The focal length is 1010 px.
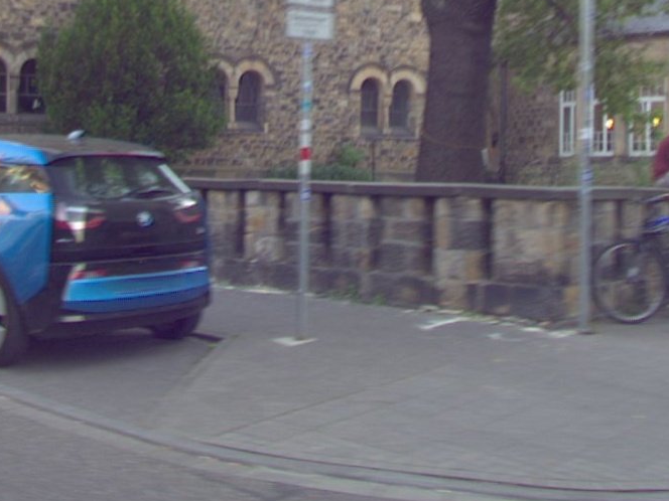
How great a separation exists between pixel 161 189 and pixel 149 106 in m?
16.6

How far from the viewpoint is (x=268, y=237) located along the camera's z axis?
10272mm

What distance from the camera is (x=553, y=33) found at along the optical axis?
14.8m

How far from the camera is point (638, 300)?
9.20 metres

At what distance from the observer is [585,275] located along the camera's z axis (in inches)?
334

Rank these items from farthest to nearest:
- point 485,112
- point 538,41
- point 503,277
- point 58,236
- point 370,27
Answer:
1. point 370,27
2. point 538,41
3. point 485,112
4. point 503,277
5. point 58,236

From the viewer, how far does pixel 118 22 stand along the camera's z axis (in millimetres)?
22697

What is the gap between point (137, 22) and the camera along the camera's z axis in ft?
76.3

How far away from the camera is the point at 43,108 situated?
89.8ft

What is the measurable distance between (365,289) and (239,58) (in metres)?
18.4

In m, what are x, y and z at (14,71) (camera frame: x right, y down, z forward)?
(-7.96, -4.30, 24.40)

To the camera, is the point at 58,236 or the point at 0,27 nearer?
the point at 58,236

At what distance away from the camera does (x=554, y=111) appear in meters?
31.2

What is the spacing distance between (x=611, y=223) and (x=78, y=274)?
182 inches

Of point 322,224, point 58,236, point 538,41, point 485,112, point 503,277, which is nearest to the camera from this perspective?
point 58,236

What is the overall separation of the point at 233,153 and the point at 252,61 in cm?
251

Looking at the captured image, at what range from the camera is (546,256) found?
8.18m

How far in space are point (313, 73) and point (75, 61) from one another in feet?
24.3

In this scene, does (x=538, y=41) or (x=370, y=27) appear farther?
(x=370, y=27)

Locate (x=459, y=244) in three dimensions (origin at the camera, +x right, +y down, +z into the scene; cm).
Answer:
(107, -6, 873)

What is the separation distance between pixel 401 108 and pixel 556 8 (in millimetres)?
17459

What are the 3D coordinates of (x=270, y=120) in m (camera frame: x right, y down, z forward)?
(-1.78, -3.49, 27.39)

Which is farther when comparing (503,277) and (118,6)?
(118,6)
